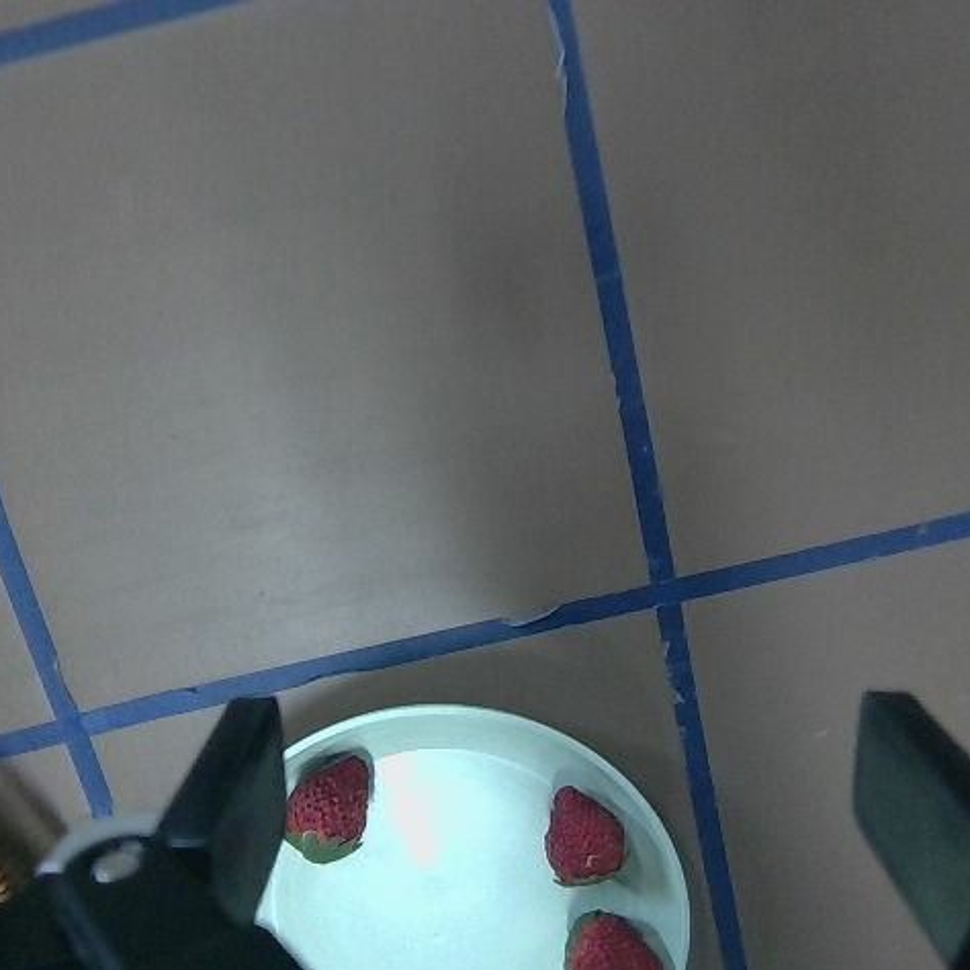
Planning a pinch grasp on the strawberry seen at x=586, y=838: how wide is it?
=> Probably around 2.9cm.
What distance is the plate from the camera at?
=> About 38.9cm.
